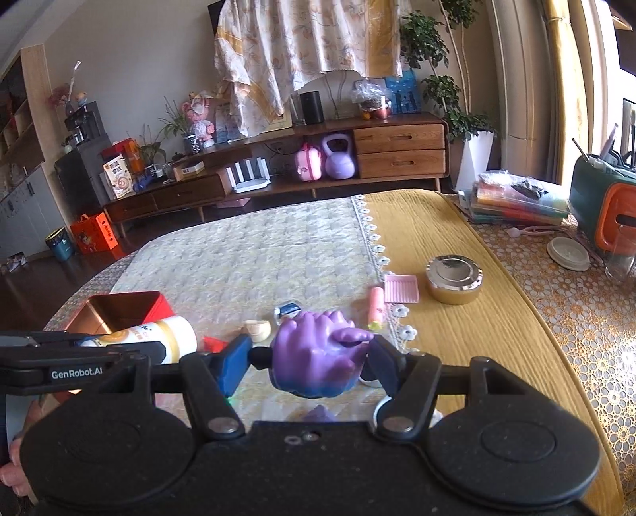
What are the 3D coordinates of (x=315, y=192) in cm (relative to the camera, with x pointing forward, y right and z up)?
(182.7, 1.9, 49.5)

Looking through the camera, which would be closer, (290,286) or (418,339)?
(418,339)

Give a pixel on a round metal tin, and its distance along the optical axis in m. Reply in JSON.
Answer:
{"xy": [453, 280], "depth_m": 0.327}

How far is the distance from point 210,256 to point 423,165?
1363 mm

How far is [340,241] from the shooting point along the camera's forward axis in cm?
48.7

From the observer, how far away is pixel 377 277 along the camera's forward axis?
39.5cm

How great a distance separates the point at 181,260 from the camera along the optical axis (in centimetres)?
54.5

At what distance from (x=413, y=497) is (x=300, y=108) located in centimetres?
194.2

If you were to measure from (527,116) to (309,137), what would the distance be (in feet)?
4.201

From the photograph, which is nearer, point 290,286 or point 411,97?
point 290,286

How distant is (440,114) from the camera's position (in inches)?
56.71

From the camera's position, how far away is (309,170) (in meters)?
1.634

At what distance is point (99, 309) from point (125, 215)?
1.991 meters

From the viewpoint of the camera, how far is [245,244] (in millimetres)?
543

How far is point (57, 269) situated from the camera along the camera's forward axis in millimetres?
2026

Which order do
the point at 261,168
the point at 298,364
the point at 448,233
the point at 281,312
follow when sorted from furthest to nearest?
the point at 261,168, the point at 448,233, the point at 281,312, the point at 298,364

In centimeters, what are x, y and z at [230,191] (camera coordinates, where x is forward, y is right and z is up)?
(182.6, -52.9, 51.7)

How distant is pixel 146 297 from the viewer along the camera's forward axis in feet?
1.203
